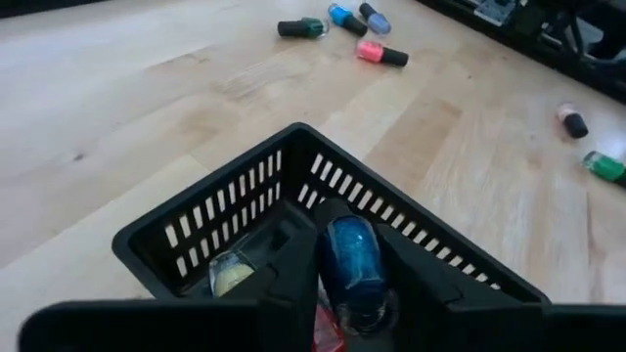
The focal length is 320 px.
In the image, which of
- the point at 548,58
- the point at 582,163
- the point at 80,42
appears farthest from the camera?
the point at 548,58

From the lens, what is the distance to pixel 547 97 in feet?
1.410

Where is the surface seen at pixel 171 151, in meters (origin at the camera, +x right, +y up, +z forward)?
(-0.095, 0.019, 0.208)

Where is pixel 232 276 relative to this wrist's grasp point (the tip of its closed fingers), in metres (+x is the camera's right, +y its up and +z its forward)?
(-0.048, -0.025, 0.036)

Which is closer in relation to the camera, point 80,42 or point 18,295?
point 18,295

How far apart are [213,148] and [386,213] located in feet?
0.409

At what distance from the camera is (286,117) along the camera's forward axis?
26.3cm

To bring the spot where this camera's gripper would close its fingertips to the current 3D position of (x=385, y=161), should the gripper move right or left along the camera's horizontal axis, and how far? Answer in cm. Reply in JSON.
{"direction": "right", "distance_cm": 4.7}

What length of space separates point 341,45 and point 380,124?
141 millimetres

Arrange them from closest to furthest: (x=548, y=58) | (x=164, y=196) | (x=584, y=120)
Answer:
(x=164, y=196)
(x=584, y=120)
(x=548, y=58)

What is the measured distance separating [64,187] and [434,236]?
7.87 inches

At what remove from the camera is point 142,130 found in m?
0.214

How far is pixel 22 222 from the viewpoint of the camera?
0.155 meters

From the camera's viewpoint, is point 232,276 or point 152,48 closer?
point 232,276

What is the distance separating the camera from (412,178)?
0.253 meters

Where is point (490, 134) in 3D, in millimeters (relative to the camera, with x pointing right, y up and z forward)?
(183, 47, 329)

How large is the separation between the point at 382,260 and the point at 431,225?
0.078 meters

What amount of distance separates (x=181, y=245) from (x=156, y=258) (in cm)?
1.2

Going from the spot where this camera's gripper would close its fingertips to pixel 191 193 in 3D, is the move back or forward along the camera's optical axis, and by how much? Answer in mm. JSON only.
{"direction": "forward", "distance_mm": 21}

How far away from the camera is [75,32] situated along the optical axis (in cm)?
26.3

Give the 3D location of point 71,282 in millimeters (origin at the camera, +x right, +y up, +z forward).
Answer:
(-112, -47, 144)

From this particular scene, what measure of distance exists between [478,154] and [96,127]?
31.4cm

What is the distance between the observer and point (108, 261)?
15.4 centimetres

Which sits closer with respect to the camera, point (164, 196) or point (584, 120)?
point (164, 196)

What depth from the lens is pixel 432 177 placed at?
0.855 feet

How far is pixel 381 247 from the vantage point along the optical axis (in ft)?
0.303

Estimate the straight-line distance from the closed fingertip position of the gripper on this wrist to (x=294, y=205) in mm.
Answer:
91
